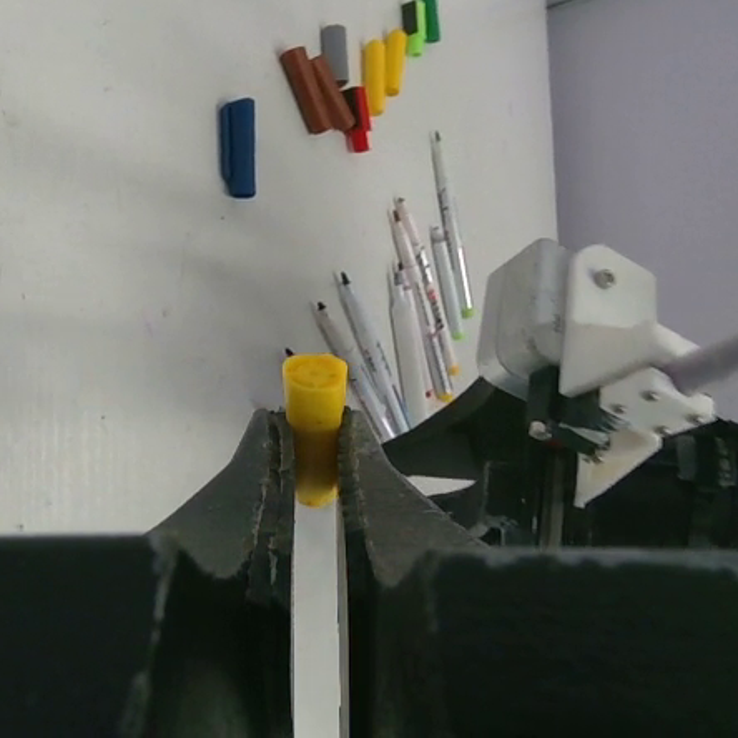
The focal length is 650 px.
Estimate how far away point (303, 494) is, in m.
0.139
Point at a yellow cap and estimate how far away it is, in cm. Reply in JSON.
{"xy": [313, 379], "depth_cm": 12.8}
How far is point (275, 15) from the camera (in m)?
0.310
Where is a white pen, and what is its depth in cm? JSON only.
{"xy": [446, 201], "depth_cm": 46.4}
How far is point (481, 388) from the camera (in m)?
0.265
